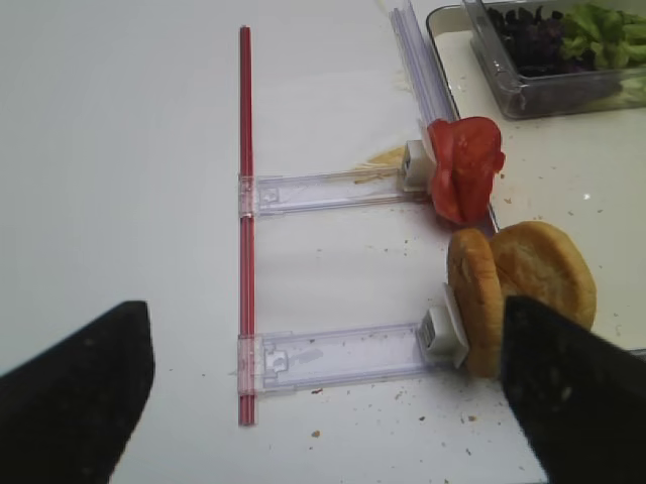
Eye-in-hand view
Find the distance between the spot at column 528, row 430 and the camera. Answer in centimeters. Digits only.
10.8
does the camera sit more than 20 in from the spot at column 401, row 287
nope
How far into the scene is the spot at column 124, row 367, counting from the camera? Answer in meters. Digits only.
0.105
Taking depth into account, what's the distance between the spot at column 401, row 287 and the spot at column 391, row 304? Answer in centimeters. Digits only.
1.5
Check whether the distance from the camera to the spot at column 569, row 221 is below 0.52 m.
yep
